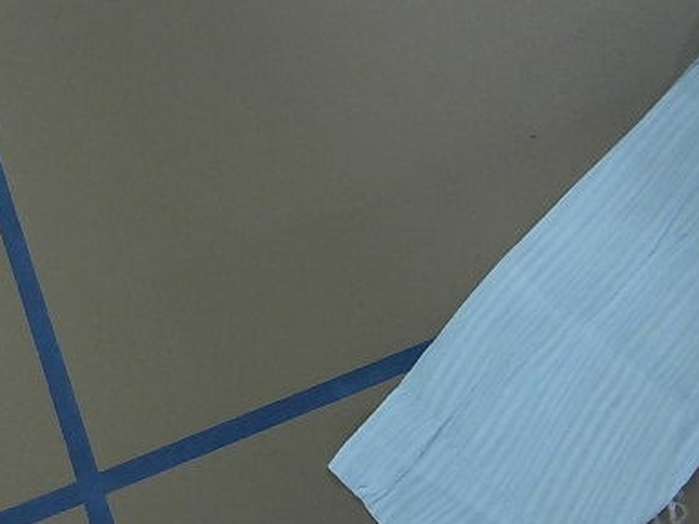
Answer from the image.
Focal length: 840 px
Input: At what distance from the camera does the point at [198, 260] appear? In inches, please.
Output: Its depth is about 15.8 inches.
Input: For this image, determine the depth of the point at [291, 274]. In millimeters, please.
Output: The depth is 402 millimeters.
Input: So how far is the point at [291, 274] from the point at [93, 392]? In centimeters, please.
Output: Approximately 10.6 centimeters.
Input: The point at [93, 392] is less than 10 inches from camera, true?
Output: no
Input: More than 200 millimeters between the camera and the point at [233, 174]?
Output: yes
